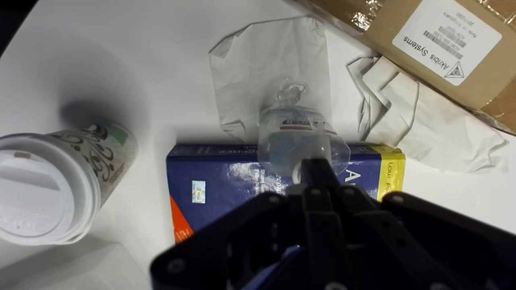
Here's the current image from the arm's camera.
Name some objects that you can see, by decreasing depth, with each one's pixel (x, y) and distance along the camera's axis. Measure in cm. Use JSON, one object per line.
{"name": "crumpled white paper", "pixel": [249, 67], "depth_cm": 30.1}
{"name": "blue book", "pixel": [206, 183], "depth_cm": 29.6}
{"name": "crumpled white paper", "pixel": [398, 110], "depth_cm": 29.5}
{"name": "brown cardboard box", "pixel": [471, 61], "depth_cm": 25.6}
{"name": "white paper coffee cup", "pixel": [54, 186], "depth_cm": 20.5}

